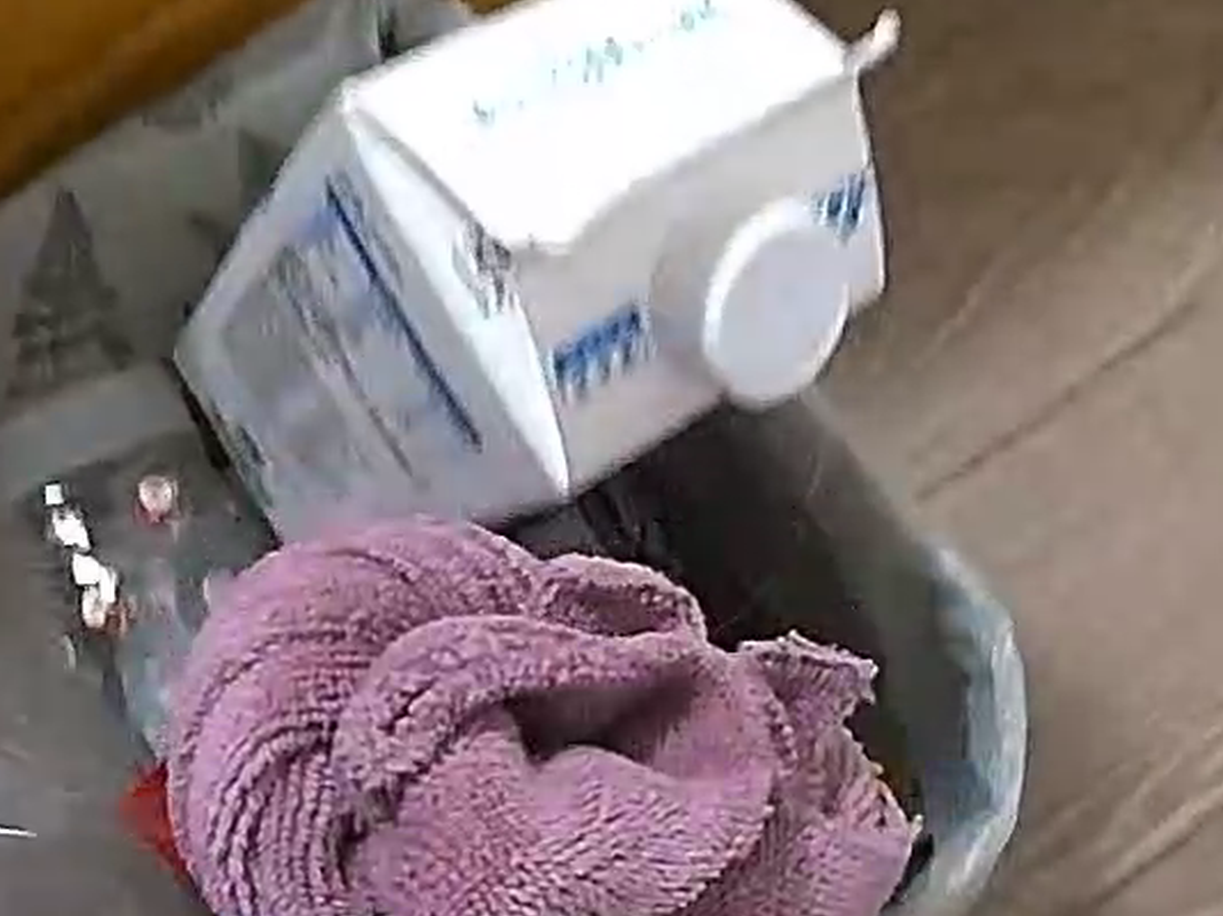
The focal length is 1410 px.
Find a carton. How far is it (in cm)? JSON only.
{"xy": [601, 216], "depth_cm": 19.1}
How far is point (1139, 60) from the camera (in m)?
0.449
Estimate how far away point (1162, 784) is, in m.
0.382
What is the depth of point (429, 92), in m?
0.204
